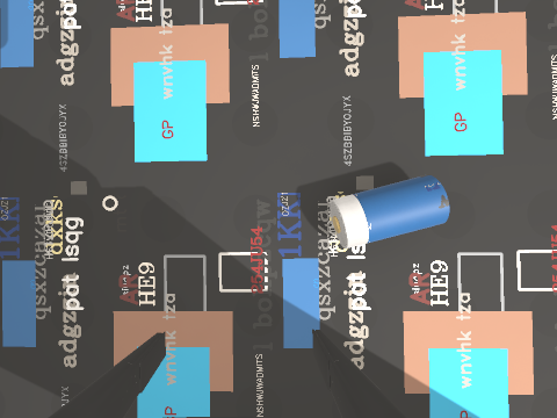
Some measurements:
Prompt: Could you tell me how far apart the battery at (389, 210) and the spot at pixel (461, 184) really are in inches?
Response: The battery at (389, 210) and the spot at pixel (461, 184) sit about 2.3in from each other.

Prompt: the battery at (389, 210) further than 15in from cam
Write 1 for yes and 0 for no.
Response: 0

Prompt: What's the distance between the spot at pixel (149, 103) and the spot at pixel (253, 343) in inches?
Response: The spot at pixel (253, 343) lies at a distance from the spot at pixel (149, 103) of about 5.8in.

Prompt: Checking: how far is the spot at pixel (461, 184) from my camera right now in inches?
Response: From the viewpoint of this photo, the spot at pixel (461, 184) is 7.3in away.

